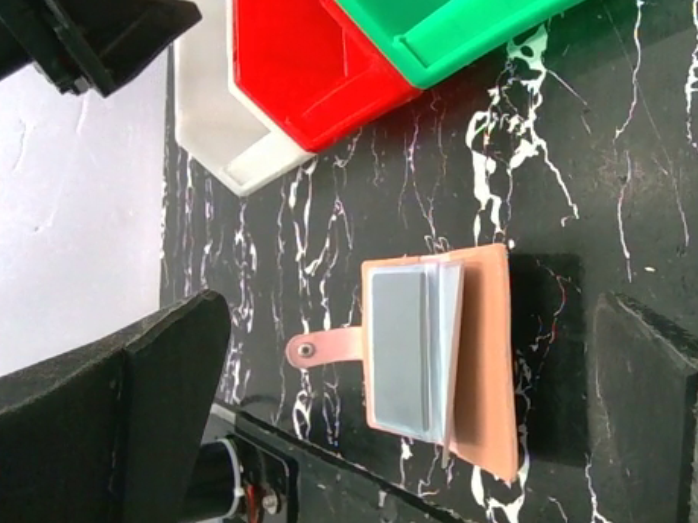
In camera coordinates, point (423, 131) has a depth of 38 centimeters.
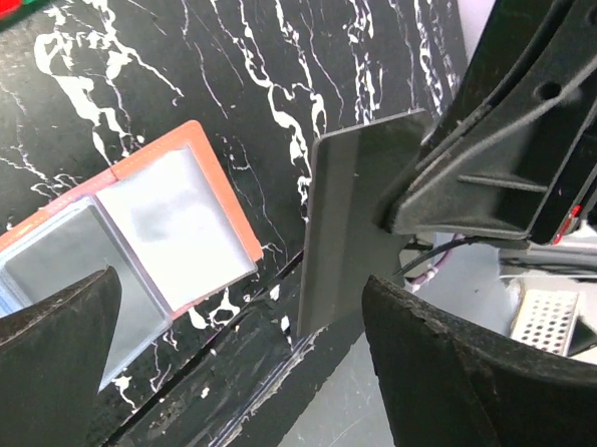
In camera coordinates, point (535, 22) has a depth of 19 centimeters.
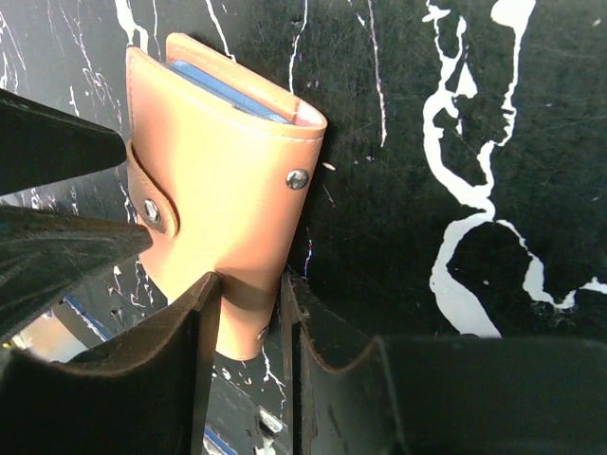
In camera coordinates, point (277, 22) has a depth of 11 centimeters.
